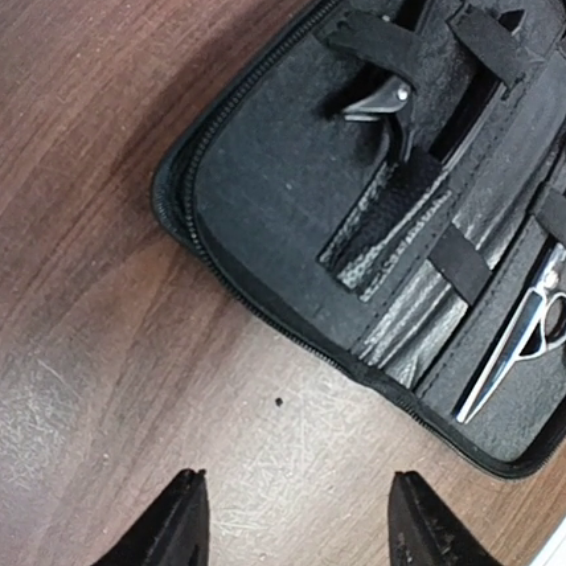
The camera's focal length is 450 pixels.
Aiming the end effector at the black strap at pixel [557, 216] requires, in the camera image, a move up.
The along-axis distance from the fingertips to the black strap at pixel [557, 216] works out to 4.2 in.
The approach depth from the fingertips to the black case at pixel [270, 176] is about 3.3 in.
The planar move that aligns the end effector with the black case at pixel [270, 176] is 0.4 in left and 2.1 in up.
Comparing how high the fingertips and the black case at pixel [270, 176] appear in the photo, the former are lower.
